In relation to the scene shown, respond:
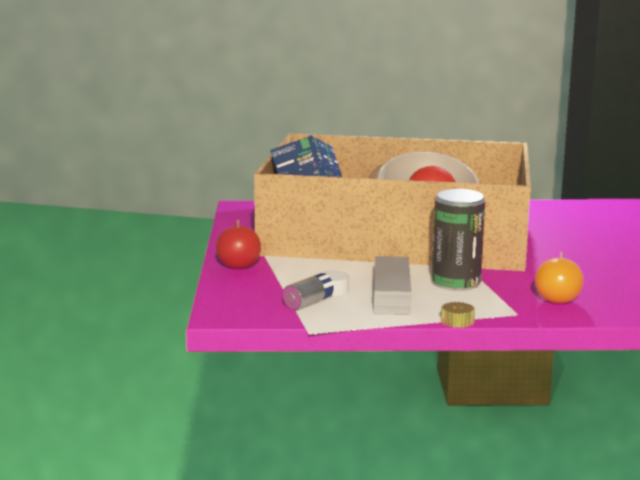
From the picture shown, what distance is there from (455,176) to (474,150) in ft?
0.370

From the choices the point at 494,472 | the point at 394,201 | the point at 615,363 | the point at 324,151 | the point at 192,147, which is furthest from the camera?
the point at 192,147

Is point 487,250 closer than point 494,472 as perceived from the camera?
Yes

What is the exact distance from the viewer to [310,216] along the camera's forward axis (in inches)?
60.14

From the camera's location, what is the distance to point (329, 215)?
1.523 m

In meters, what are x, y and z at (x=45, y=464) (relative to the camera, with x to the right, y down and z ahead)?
(-0.675, 0.552, 2.676)

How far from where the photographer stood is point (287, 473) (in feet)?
8.660

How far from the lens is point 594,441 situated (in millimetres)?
2795

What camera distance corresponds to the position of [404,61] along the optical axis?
4.192 m

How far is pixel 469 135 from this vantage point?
4217 millimetres

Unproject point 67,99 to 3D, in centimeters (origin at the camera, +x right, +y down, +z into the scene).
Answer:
(-106.8, -59.4, 460.5)

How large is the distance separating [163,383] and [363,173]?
1531 mm

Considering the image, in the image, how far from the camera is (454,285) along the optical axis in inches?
55.96

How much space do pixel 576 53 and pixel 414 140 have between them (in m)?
1.855

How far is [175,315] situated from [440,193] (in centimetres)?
227.5

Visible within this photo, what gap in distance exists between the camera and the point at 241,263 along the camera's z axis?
1.485m

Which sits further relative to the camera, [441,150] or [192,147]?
[192,147]

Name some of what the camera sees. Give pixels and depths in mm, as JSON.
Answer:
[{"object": "can", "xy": [458, 239], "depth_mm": 1401}, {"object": "block", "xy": [392, 285], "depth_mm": 1360}]
